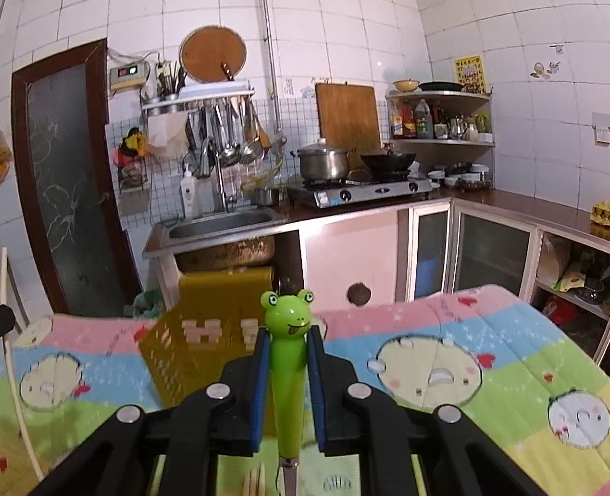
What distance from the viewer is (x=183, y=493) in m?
0.037

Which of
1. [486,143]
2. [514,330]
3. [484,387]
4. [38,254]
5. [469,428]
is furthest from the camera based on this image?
[486,143]

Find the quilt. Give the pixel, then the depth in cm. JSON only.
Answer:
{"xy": [502, 350], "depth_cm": 33.6}

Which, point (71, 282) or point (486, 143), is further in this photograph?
point (486, 143)

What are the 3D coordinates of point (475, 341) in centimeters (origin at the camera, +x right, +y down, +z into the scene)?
(25.3, 13.4, 36.9)

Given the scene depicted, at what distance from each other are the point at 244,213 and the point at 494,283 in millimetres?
1344

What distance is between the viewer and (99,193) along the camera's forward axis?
130.0cm

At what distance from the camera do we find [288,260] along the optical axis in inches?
50.85

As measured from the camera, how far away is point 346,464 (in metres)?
0.232

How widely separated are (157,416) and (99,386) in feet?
1.327

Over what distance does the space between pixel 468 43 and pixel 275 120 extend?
1547 millimetres

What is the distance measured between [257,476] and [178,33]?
184.1cm

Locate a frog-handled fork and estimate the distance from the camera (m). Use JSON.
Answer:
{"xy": [287, 326], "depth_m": 0.108}

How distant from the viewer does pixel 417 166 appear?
1.838 metres

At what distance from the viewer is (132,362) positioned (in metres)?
0.383

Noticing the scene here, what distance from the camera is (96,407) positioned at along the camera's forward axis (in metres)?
0.288

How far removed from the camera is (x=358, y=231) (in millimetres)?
1366

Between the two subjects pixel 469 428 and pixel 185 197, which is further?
pixel 185 197

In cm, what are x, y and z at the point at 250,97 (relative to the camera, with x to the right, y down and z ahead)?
(-28.9, -82.8, 145.9)
